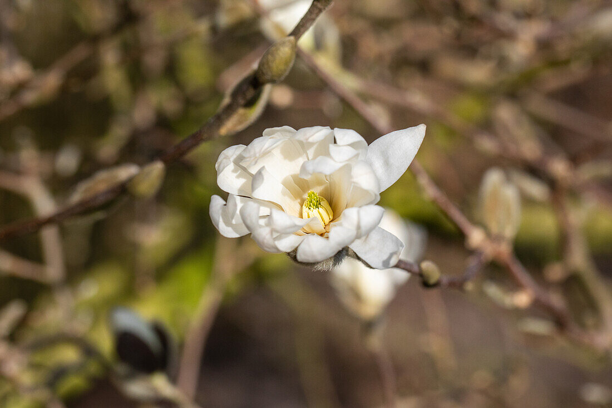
Compare the depth of the flower bud at pixel (499, 205) and the white petal at pixel (394, 153); which is closer to the camera?
A) the white petal B) the flower bud
A
From the image, estimate how long the flower bud at pixel (499, 205) really is.
A) 3 cm B) 6 cm
A
What's the camera depth reading for the slender brown stick at pixel (459, 219)?
A) 33 cm B) 20 cm
A
Measured side to side, is the white petal at pixel (394, 153) larger than 3 cm?
A) No B) Yes
A
